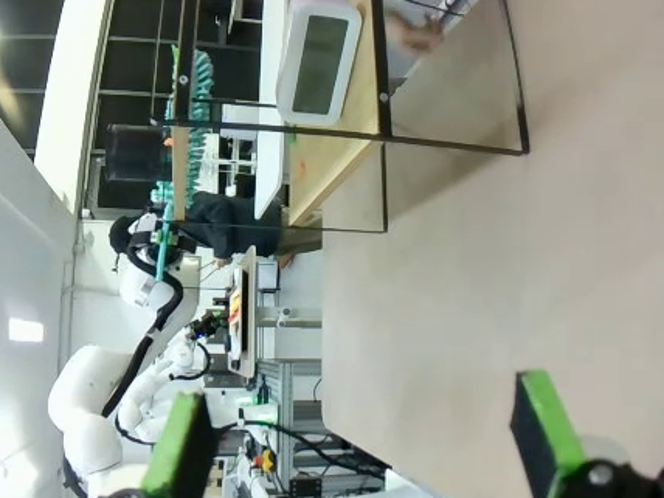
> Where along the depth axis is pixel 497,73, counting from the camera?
592 mm
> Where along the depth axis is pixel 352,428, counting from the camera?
998 mm
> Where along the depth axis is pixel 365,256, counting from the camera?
1000 mm
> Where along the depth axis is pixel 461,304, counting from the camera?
657 mm
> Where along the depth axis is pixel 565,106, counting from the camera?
481 mm
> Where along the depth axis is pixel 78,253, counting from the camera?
5179 mm
